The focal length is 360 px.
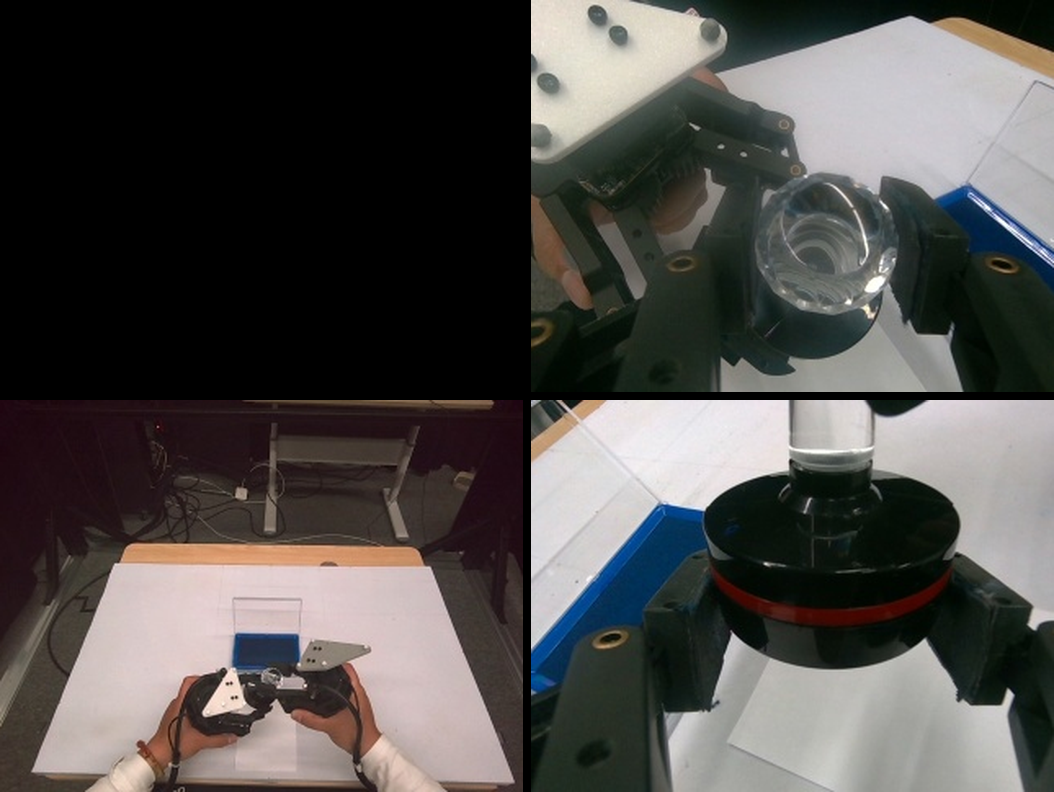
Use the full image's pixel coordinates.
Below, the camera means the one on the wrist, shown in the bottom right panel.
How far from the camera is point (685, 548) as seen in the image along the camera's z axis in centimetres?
21.7

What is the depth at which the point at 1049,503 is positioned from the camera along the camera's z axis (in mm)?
191

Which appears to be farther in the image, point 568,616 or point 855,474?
point 568,616

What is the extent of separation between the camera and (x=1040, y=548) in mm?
176

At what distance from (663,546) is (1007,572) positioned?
7.64 inches

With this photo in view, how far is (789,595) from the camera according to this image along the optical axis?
61 mm

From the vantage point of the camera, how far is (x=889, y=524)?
0.07 m

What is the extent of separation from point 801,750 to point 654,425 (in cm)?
34.3

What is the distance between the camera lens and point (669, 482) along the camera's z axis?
290 mm

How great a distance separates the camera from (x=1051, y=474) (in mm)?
202

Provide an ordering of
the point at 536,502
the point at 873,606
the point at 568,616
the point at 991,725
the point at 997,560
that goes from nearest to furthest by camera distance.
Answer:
the point at 873,606, the point at 991,725, the point at 997,560, the point at 568,616, the point at 536,502

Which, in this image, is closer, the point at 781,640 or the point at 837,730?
the point at 781,640

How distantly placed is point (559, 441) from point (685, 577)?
405 millimetres

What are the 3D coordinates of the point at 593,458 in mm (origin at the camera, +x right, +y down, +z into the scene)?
(-189, -132, 344)

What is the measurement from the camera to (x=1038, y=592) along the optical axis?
0.533ft

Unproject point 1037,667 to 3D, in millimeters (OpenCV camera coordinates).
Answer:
(44, 13, 61)
